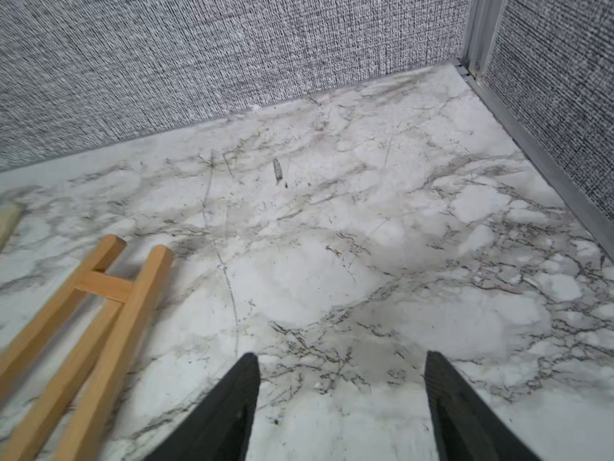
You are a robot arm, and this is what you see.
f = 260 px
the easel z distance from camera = 23.7 cm.
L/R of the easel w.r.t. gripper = Left.
